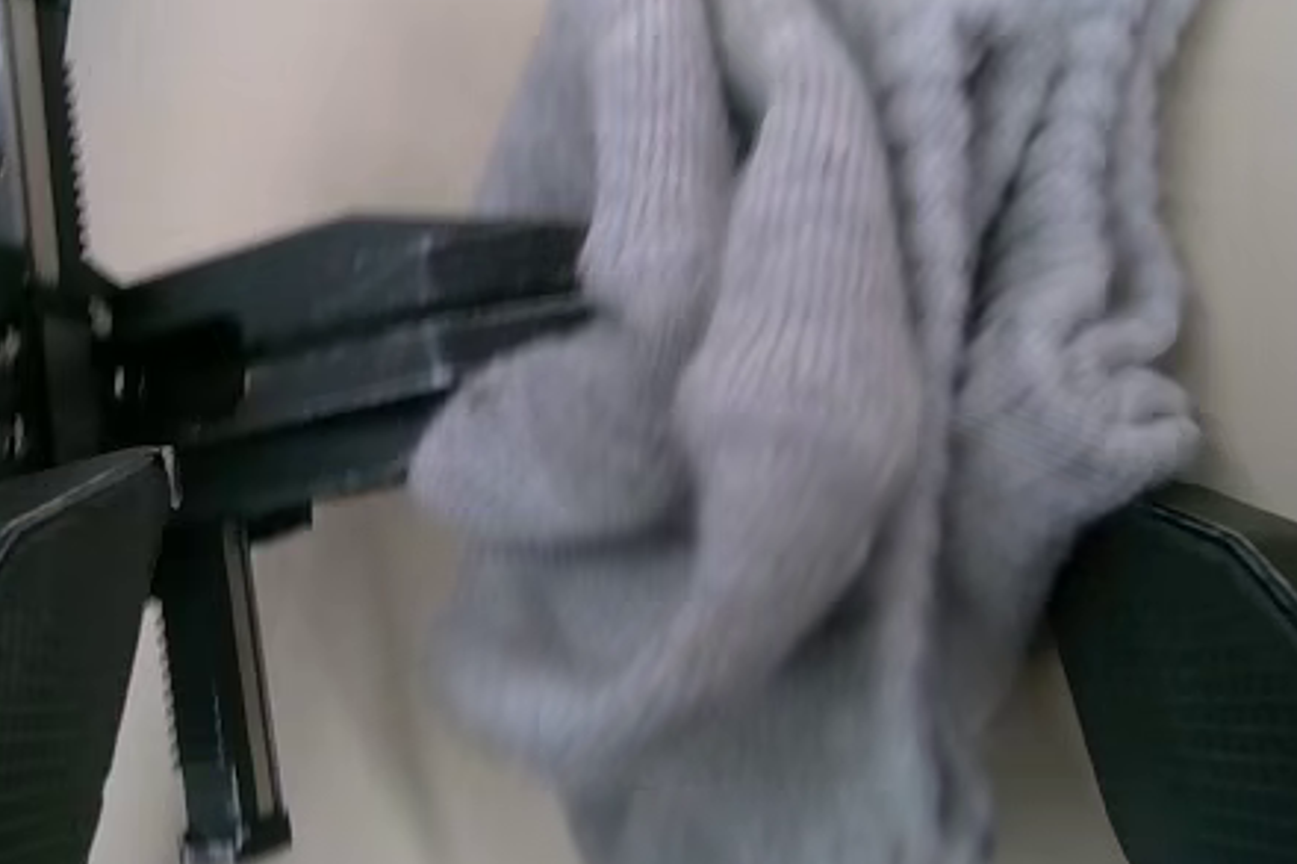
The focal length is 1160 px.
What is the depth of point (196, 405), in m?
0.136
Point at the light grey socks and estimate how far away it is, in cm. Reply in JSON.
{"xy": [835, 305], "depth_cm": 7.5}
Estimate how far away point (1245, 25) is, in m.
0.087
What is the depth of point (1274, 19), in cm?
8.6
